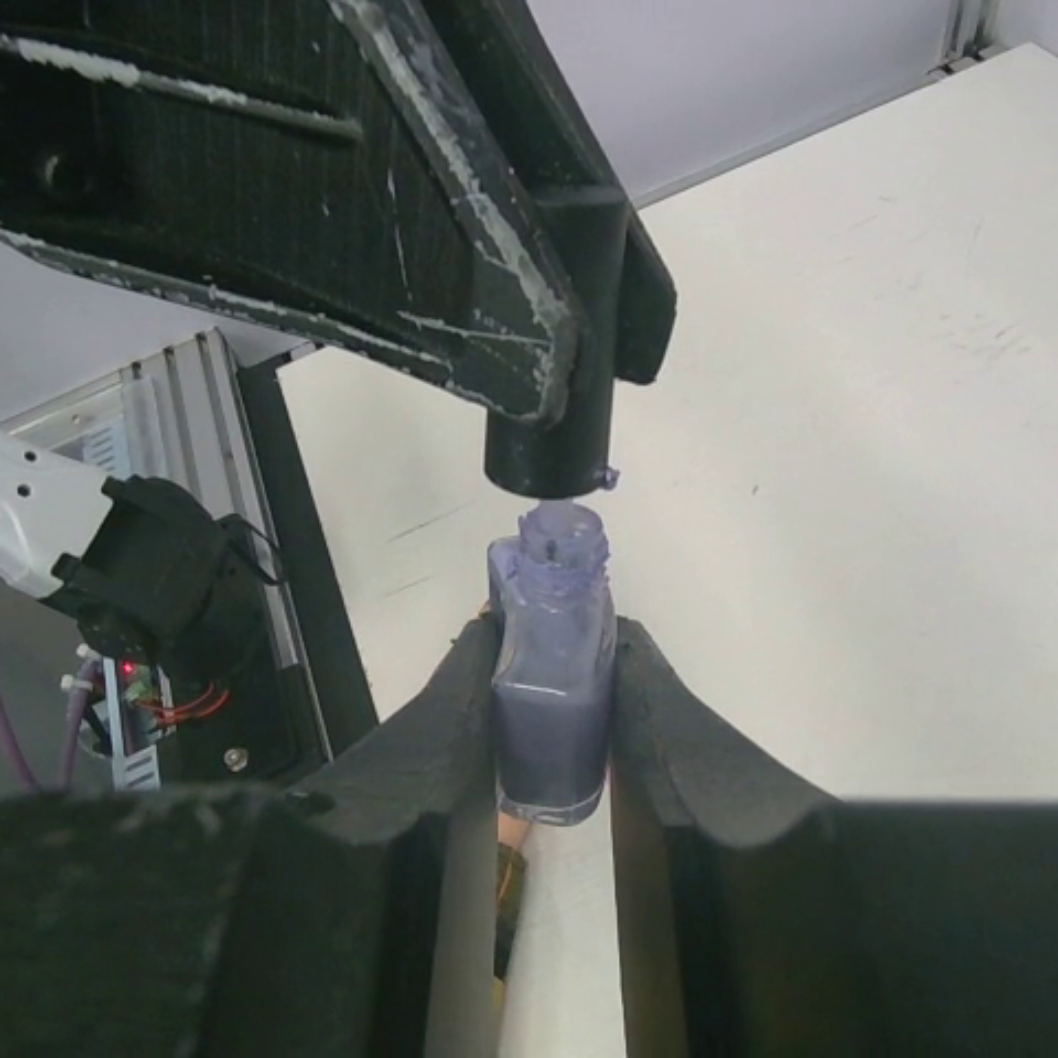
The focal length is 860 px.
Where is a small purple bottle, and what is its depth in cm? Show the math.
Pixel: (552, 706)
Edge pixels: (499, 665), (614, 661)
Size in the image = sqrt((614 - 499)^2 + (665 - 661)^2) = 115 px
Real size ≈ 1.6 cm
Distance = focal length * real size / size in the image = 860 * 1.6 / 115 = 12.0 cm
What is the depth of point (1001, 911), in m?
0.032
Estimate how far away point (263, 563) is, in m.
0.579
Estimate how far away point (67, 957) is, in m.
0.030
